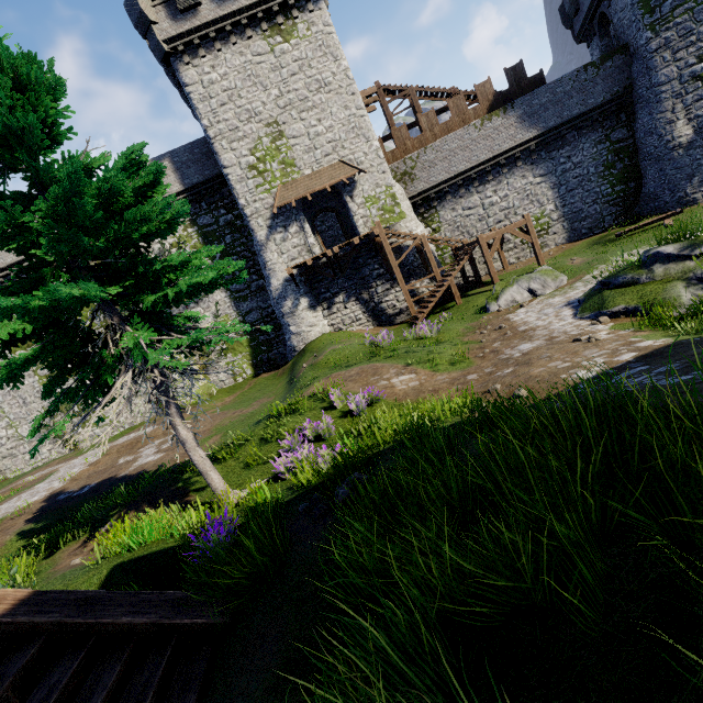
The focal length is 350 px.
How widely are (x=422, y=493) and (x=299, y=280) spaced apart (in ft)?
70.7

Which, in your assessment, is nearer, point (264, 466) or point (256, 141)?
point (264, 466)

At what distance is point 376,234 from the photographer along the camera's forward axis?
21.1 m

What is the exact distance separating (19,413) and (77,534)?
24285 millimetres

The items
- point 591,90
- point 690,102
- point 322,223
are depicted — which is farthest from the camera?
point 322,223

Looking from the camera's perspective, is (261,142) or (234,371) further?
(234,371)

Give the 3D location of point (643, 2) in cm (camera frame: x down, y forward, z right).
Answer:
(-1921, 1936, 1606)

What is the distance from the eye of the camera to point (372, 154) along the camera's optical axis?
890 inches

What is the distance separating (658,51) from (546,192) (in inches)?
329

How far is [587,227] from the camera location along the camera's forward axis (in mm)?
24531

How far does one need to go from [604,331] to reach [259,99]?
22788mm

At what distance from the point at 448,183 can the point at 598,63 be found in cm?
1084

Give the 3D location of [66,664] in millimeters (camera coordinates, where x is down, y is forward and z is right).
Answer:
(2872, 3230, -2620)

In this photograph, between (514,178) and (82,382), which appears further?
(514,178)

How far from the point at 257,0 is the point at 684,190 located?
27.4m

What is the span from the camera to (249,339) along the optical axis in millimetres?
26469

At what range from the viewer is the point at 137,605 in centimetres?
363

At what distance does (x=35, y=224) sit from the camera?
5.41 metres

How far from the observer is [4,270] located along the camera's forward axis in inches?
937

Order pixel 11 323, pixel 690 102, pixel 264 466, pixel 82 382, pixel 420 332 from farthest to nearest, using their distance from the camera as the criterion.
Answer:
1. pixel 690 102
2. pixel 420 332
3. pixel 264 466
4. pixel 82 382
5. pixel 11 323

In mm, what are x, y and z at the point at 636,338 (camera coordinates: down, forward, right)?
(-286, 7961, 6456)

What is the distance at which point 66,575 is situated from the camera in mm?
6492

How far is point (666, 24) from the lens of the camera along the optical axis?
19312 millimetres
